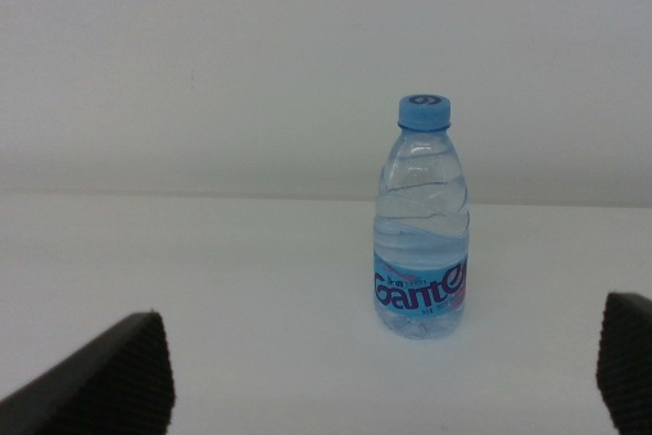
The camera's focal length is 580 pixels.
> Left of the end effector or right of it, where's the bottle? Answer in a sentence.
The answer is right.
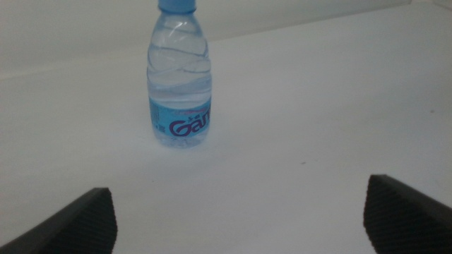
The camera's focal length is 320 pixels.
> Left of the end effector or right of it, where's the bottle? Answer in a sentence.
The answer is left.
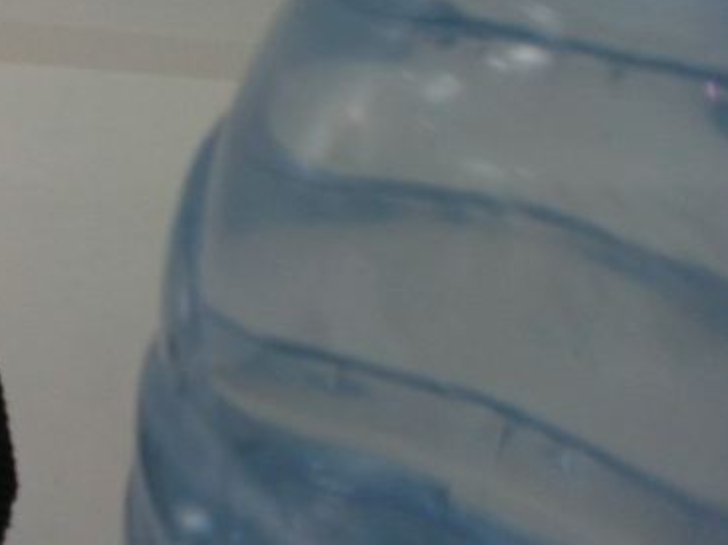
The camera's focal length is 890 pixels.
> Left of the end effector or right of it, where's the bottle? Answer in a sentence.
The answer is right.
